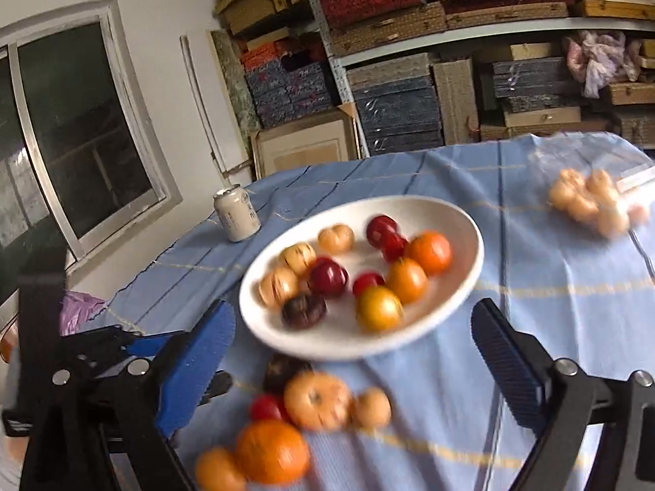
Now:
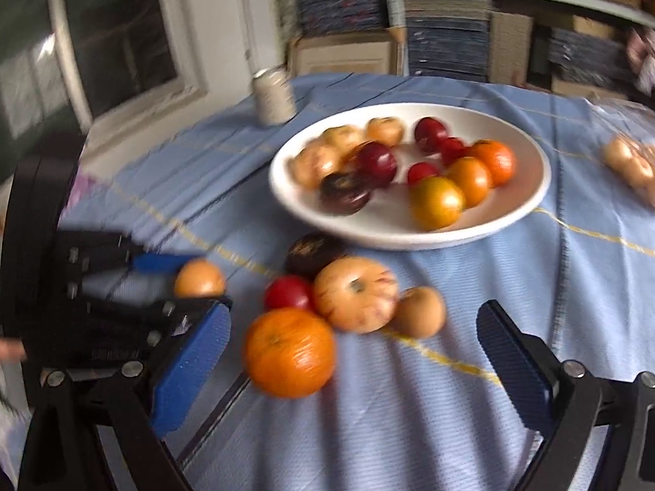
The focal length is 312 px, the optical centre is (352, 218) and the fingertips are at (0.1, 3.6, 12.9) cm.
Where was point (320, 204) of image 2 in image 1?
[284, 324]
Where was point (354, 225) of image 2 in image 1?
[312, 341]
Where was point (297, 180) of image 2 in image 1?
[264, 303]
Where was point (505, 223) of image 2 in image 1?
[445, 310]
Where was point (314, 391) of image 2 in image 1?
[296, 477]
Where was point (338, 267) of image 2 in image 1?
[299, 385]
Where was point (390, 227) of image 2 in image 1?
[343, 336]
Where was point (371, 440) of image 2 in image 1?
out of view
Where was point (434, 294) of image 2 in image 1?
[380, 394]
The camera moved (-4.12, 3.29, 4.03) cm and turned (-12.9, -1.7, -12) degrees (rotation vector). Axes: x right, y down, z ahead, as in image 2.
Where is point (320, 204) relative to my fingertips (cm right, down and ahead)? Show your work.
In image 1: (284, 324)
Lens distortion: too large to triangulate
Estimated depth ≈ 25.8 cm
Right of the camera = (x − centre x) × depth / focal length = (320 − 352) × 25.8 / 312 = -2.6 cm
Down from the camera = (y − centre y) × depth / focal length = (204 − 218) × 25.8 / 312 = -1.2 cm
Offset = (right, down, depth) − fingertips = (-2.6, -1.2, 25.8) − (0.1, 3.6, 12.9) = (-2.7, -4.8, 12.9) cm
Between the fingers? no
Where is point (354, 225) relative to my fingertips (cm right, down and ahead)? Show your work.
In image 1: (312, 341)
Lens distortion: small
Without the rotation = (312, 341) rotated by (12.9, 1.7, 12) degrees = (307, 256)
Shift in x = 307 − 354 = -47 px
Pixels from centre = 307 − 352 = -45 px
Depth = (focal length × move right − pixels from centre × move ahead) / shift = (312 × (-4.12) − (-45) × 4.03) / (-47) = (-1285.44 − (-181.35)) / (-47) = -1104.09 / (-47) = 23.5 cm
Right of the camera = (x − centre x) × depth / focal length = (354 − 352) × 23.5 / 312 = 0.2 cm
Down from the camera = (y − centre y) × depth / focal length = (225 − 218) × 23.5 / 312 = 0.5 cm
Offset = (right, down, depth) − fingertips = (0.2, 0.5, 23.5) − (0.1, 3.6, 12.9) = (0.1, -3.1, 10.6) cm
Between the fingers? no
